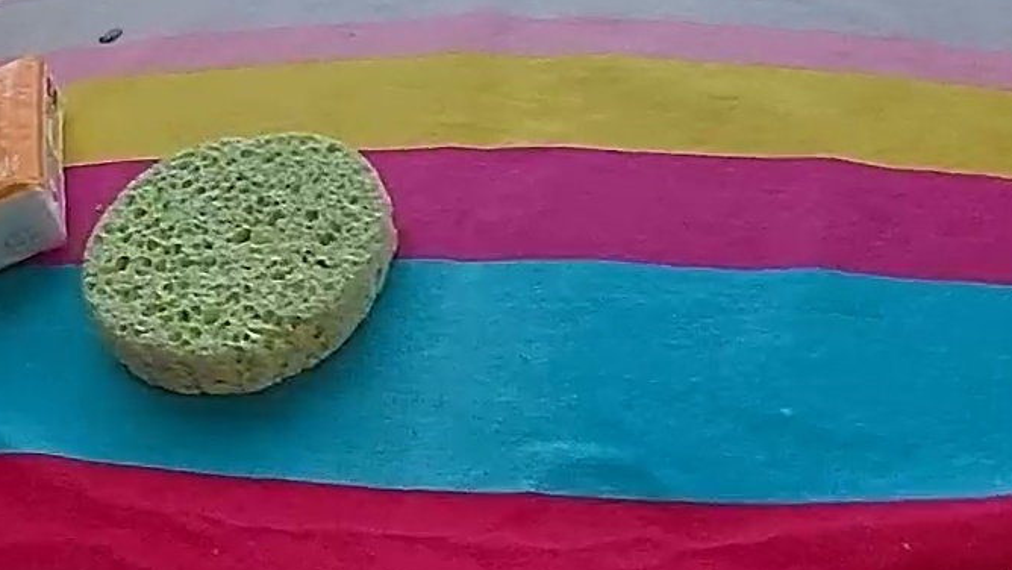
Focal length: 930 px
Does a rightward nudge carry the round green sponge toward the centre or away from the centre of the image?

Toward the centre.

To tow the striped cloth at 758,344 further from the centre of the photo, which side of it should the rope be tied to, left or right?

Right.

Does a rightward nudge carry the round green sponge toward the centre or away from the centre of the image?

Toward the centre.

